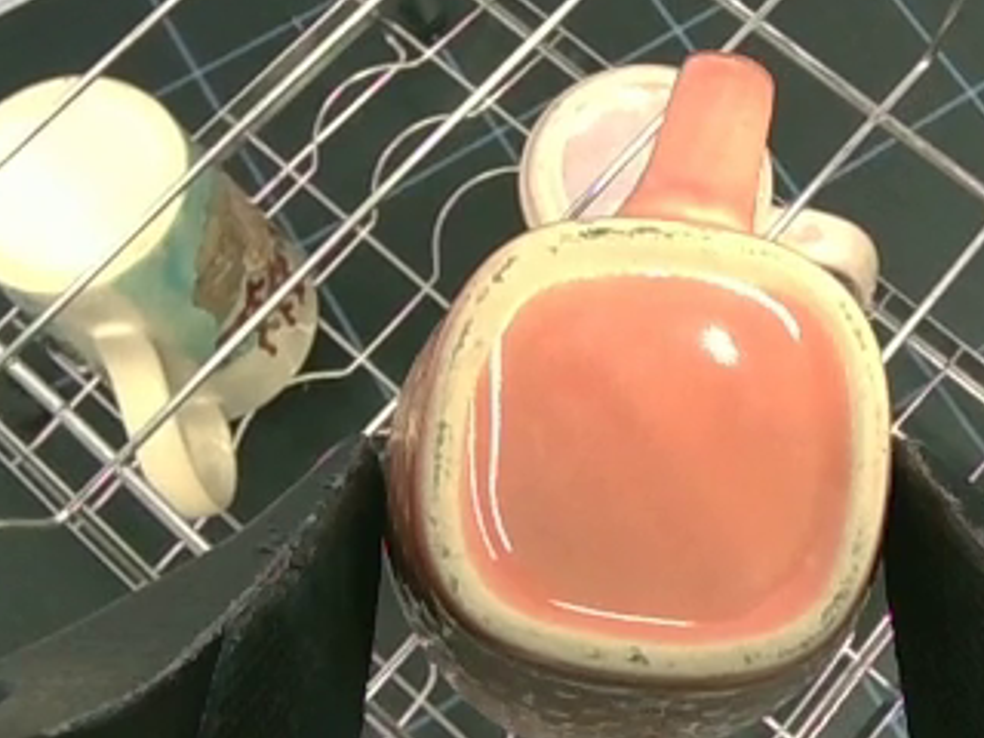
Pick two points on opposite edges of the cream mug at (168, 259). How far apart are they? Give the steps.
Physical span ≈ 7.7 cm
Edge pixels: (64, 344), (245, 197)
Apparent span = √((245 - 64)² + (344 - 197)²) = 233 px
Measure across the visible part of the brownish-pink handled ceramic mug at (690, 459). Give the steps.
Physical span ≈ 5.0 cm
Edge pixels: (490, 259), (851, 620)
Apparent span = √((851 - 490)² + (620 - 259)²) = 511 px
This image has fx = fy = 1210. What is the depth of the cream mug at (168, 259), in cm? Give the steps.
Depth = focal length × physical span / apparent span = 1210 × 7.7 / 233 = 40.0 cm
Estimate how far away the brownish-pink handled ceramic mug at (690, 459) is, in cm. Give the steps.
Depth = focal length × physical span / apparent span = 1210 × 5.0 / 511 = 11.8 cm
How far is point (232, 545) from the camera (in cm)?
11.0
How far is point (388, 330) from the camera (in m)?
0.516
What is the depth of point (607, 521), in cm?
11.3
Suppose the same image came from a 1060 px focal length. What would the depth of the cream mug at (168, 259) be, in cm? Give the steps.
Depth = focal length × physical span / apparent span = 1060 × 7.7 / 233 = 35.0 cm
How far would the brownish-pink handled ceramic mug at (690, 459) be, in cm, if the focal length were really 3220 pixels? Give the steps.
Depth = focal length × physical span / apparent span = 3220 × 5.0 / 511 = 31.5 cm
